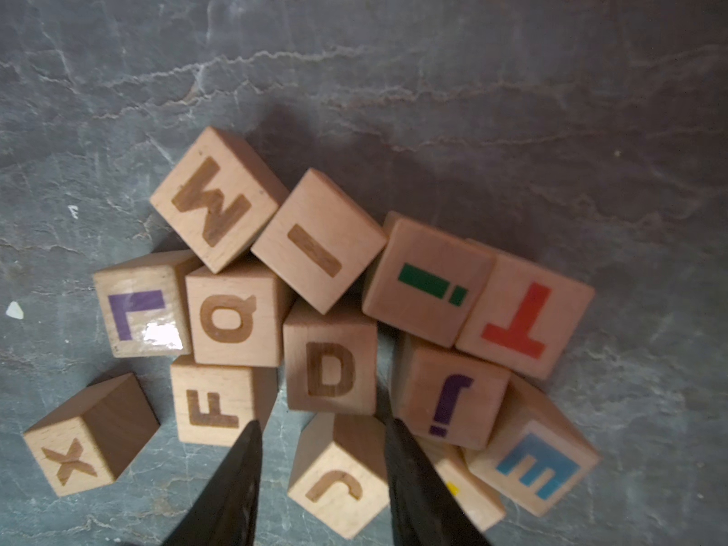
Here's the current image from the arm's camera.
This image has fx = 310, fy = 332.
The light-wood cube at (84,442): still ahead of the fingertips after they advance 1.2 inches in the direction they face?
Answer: no
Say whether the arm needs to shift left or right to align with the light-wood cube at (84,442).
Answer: left
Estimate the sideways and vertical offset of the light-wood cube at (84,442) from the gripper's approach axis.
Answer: left 3.7 inches, then down 0.9 inches
